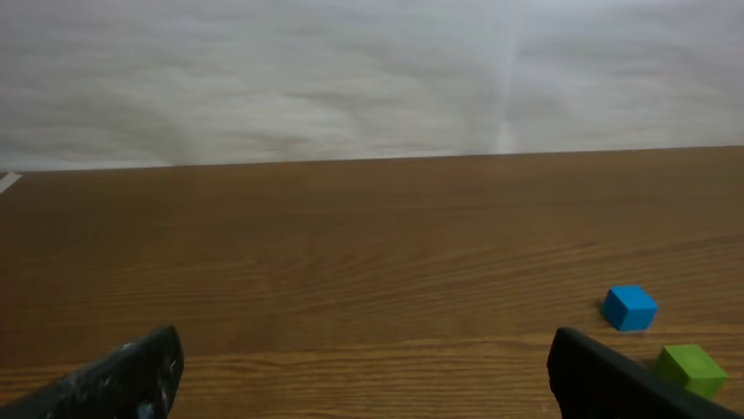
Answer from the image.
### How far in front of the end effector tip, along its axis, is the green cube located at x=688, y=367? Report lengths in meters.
roughly 0.125 meters

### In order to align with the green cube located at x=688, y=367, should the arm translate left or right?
right

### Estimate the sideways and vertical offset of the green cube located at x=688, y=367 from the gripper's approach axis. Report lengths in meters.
0.216 meters right / 0.137 meters down

